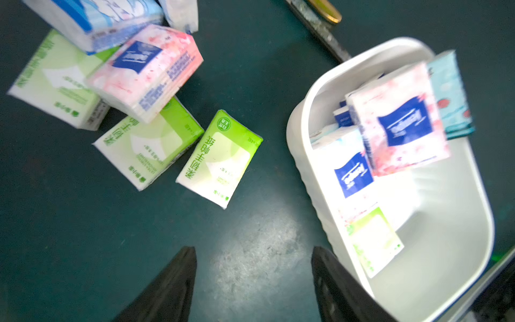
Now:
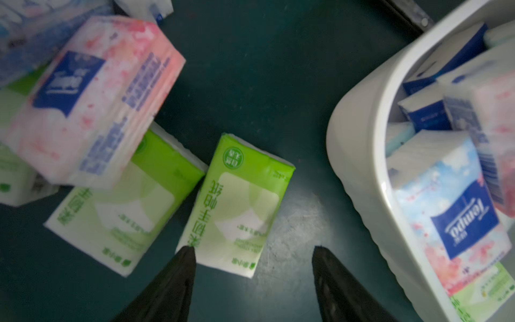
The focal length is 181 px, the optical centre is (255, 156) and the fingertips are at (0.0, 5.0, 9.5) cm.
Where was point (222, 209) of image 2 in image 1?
[212, 155]
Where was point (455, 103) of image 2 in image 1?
[351, 108]
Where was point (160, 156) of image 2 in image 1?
[178, 114]
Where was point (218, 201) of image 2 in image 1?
[210, 149]
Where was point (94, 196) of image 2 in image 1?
[131, 130]
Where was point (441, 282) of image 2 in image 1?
[340, 214]
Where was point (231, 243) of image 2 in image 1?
[215, 179]
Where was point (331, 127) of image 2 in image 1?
[289, 121]
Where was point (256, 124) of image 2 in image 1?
[241, 111]
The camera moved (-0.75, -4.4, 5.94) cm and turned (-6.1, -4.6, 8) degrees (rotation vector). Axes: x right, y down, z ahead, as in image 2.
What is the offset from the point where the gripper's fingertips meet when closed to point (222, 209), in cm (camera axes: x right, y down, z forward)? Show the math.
In image 1: (212, 155)
Lens distortion: small
With the camera's turn undone = (212, 155) rotated by (6.1, 4.6, -8) degrees = (226, 141)
Disparity in y = 141 - 209 = -68 px
Pixels from centre = 141 - 156 = -15 px
Depth = (focal length * move down - pixels from centre * move ahead) / disparity = (181 * (-4.4) - (-15) * 5.94) / (-68) = (-796.4 - (-89.1)) / (-68) = -707.3 / (-68) = 10.4 cm
Right of the camera ~ -1.9 cm
Down from the camera ~ 2.8 cm
Offset = (right, down, depth) - fingertips = (-1.9, 2.8, 10.4) - (0.0, 5.0, 9.5) = (-1.9, -2.2, 0.9) cm
Would closing now pinch that exact spot? no
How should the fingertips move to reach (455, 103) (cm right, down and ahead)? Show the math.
In image 1: (351, 108)
Lens distortion: small
With the camera's turn undone = (351, 108) rotated by (6.1, 4.6, -8) degrees = (365, 69)
Disparity in x = 365 - 455 = -90 px
Pixels from centre = 365 - 255 = 110 px
Depth = (focal length * move right - pixels from centre * move ahead) / disparity = (181 * (-0.75) - 110 * 5.94) / (-90) = (-135.75 - 653.4) / (-90) = -789.15 / (-90) = 8.8 cm
Right of the camera ~ 9.8 cm
Down from the camera ~ -2.4 cm
Offset = (right, down, depth) - fingertips = (9.8, -2.4, 8.8) - (0.0, 5.0, 9.5) = (9.8, -7.4, -0.7) cm
Would closing now pinch that exact spot? no
